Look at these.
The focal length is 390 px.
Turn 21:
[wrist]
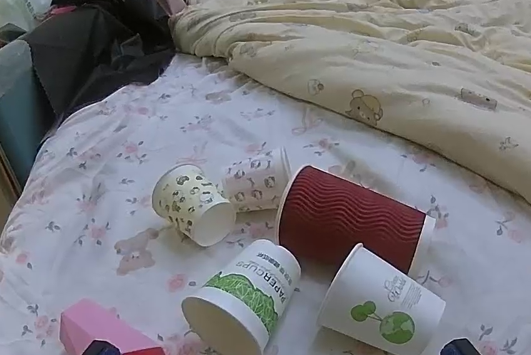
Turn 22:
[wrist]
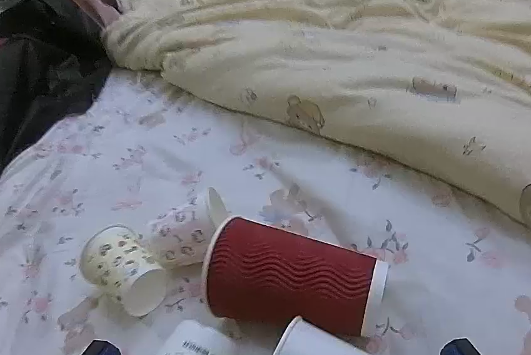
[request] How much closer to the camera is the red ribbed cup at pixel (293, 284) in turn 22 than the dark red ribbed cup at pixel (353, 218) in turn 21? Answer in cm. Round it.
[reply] 5 centimeters.
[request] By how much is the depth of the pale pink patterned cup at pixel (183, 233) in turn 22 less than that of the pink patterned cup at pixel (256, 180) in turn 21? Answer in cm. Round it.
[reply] 5 centimeters.
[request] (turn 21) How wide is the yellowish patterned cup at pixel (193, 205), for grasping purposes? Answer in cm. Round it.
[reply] 6 centimeters.
